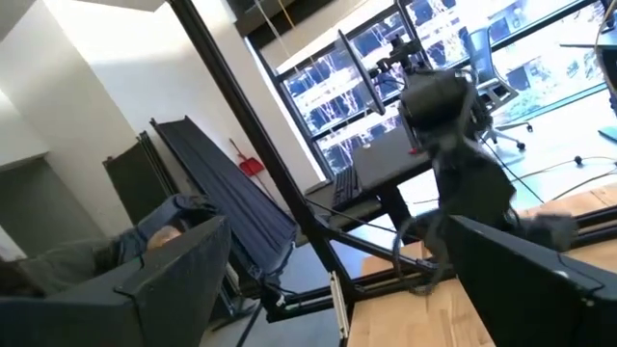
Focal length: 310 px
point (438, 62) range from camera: 3.55 metres
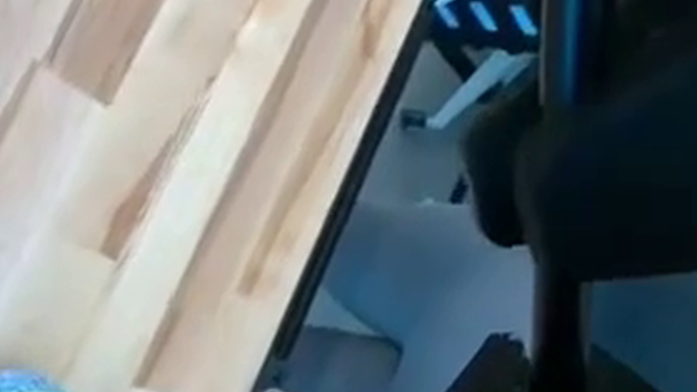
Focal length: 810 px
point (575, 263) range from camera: 0.07 metres
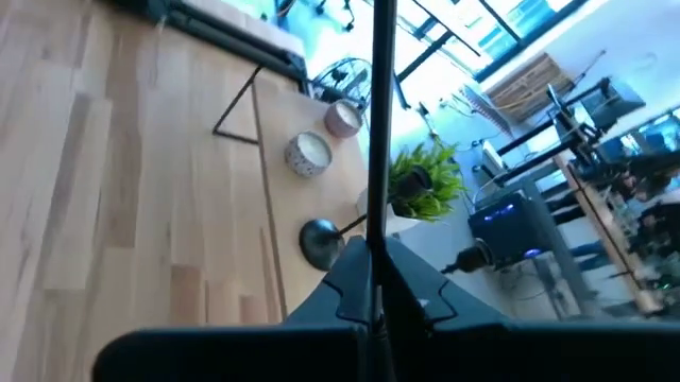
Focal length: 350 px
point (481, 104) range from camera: 4.91 metres
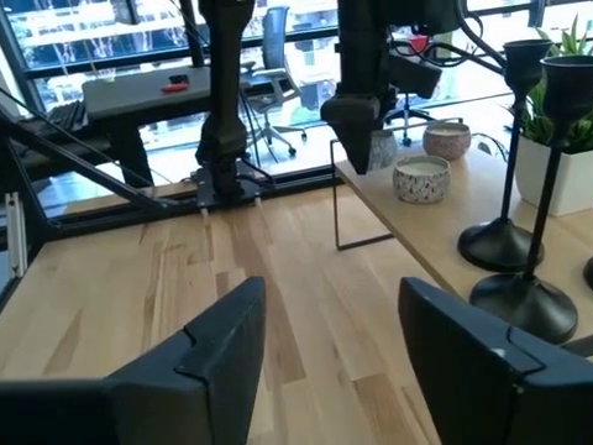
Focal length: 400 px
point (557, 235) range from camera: 0.36 metres
